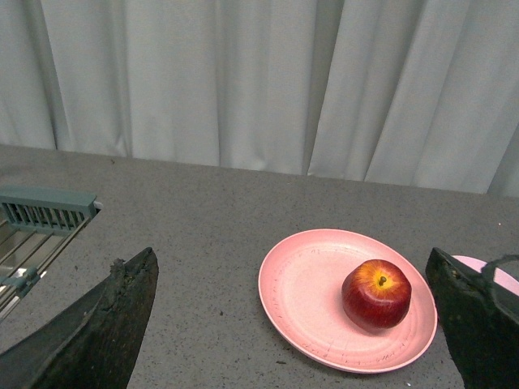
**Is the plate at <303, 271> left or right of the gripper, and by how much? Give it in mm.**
56 millimetres to the right

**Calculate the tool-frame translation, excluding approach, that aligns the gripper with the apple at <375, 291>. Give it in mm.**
122 millimetres to the right; 206 millimetres down

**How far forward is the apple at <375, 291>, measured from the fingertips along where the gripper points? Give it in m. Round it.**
0.18 metres

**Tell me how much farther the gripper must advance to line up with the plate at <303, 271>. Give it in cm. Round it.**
28 centimetres

